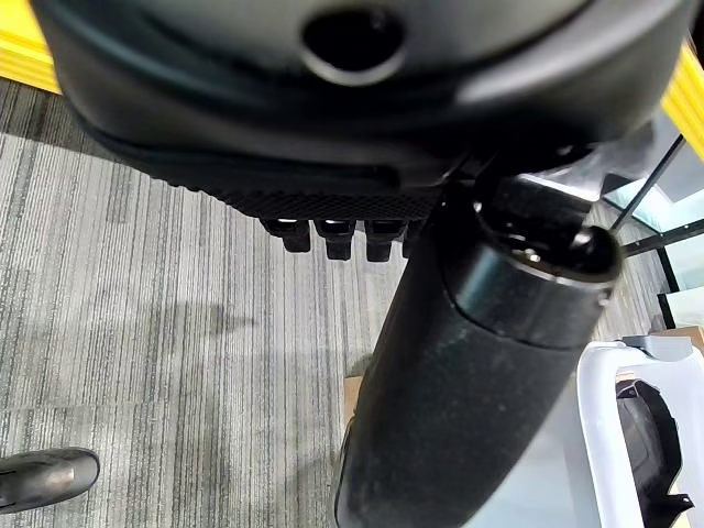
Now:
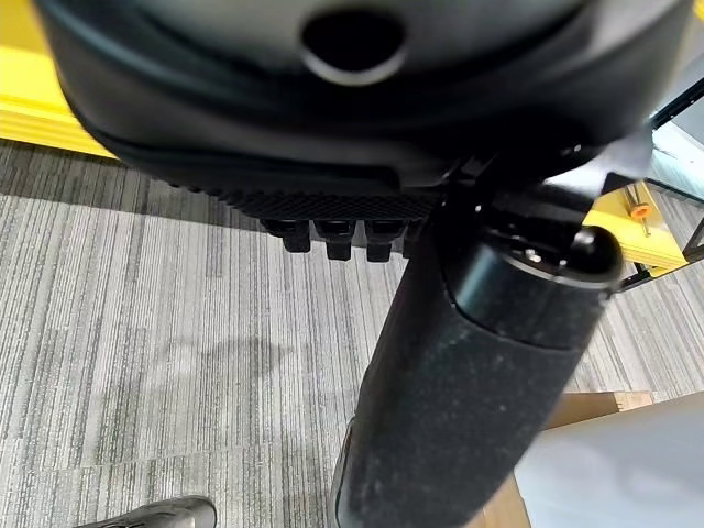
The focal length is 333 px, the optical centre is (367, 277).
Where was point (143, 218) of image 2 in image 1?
[35, 145]
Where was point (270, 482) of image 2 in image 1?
[162, 438]
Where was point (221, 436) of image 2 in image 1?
[111, 390]
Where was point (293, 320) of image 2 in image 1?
[206, 278]
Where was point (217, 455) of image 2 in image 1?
[104, 409]
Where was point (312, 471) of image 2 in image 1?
[210, 429]
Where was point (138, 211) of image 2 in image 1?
[29, 137]
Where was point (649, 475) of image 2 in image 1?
hidden
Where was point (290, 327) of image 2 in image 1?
[202, 285]
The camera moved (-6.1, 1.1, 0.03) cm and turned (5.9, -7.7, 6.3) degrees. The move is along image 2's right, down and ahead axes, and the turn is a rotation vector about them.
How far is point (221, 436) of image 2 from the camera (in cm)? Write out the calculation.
In image 1: (111, 390)
Lens distortion: small
Without the rotation = (111, 390) rotated by (-5.9, 7.7, -6.3) degrees = (181, 442)
Shift in x = 181 - 221 = -40 px
Pixels from centre = 181 - 367 = -186 px
Depth = (focal length * move right - pixels from centre * move ahead) / shift = (333 * (-6.1) - (-186) * 0.03) / (-40) = (-2031.3 - (-5.58)) / (-40) = -2025.72 / (-40) = 50.6 cm
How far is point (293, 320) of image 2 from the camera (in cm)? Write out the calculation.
In image 1: (206, 278)
Lens distortion: small
Without the rotation = (206, 278) rotated by (-5.9, 7.7, -6.3) degrees = (260, 326)
Shift in x = 260 - 293 = -33 px
Pixels from centre = 260 - 367 = -107 px
Depth = (focal length * move right - pixels from centre * move ahead) / shift = (333 * (-6.1) - (-107) * 0.03) / (-33) = (-2031.3 - (-3.21)) / (-33) = -2028.09 / (-33) = 61.5 cm
